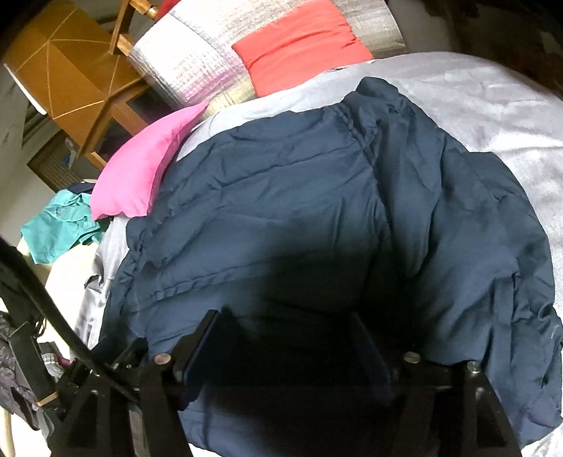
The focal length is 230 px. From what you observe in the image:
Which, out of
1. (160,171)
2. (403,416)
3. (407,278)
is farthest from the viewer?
(160,171)

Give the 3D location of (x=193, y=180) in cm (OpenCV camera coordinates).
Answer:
(-8.6, -4.9, 21.0)

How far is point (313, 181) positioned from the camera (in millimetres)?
150

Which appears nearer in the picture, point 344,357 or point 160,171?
point 344,357

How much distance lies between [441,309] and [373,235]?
5.1cm

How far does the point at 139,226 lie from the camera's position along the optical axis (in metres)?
0.305

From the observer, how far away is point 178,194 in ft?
0.701

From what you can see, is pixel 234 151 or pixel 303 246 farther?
pixel 234 151

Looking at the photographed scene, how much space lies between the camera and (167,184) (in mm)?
238

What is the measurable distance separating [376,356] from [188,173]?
0.227 m

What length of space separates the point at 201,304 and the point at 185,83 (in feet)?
3.366

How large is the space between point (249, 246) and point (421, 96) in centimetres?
31.4

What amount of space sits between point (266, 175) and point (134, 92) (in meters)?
1.023

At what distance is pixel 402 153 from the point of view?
11.9cm

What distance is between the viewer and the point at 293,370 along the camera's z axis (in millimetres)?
94

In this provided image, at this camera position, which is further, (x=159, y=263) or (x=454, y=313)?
(x=159, y=263)

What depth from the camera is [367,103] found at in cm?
16.8

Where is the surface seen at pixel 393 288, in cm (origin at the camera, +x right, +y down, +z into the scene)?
(5.1, 2.7, 9.3)

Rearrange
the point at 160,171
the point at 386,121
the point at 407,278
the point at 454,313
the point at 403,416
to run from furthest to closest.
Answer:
the point at 160,171 > the point at 386,121 > the point at 407,278 > the point at 454,313 > the point at 403,416

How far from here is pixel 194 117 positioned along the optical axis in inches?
22.18

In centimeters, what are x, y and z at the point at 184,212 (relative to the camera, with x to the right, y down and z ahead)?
(-9.0, -1.7, 19.8)

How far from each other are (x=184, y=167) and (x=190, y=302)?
0.506ft

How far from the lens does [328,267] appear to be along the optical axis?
0.112 m
